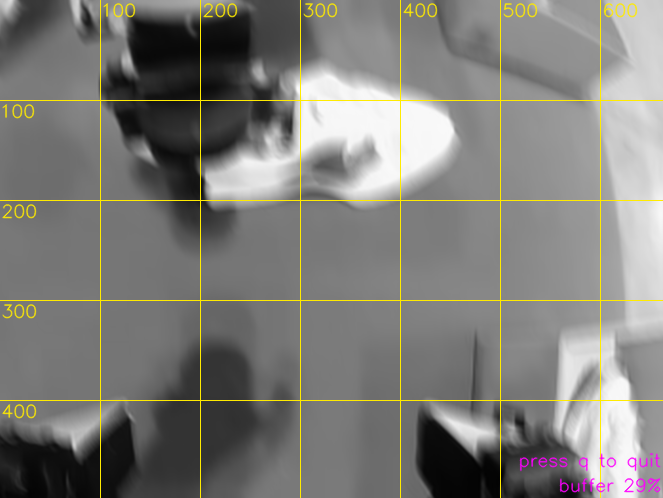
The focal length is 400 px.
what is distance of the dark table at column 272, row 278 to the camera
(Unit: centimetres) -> Around 39.8 centimetres
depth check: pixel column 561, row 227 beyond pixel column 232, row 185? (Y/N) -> Y
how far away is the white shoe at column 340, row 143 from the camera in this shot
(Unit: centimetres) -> Around 35.0 centimetres
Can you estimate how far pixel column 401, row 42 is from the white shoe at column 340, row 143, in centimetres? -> Around 25.8 centimetres
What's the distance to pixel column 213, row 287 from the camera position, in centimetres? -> Around 38.2 centimetres
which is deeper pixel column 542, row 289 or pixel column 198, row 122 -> Pixel column 542, row 289
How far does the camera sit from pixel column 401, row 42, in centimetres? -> Around 49.7 centimetres
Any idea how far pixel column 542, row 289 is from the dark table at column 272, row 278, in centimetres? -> Around 35.5 centimetres
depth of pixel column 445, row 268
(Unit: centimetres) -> Around 44.9 centimetres
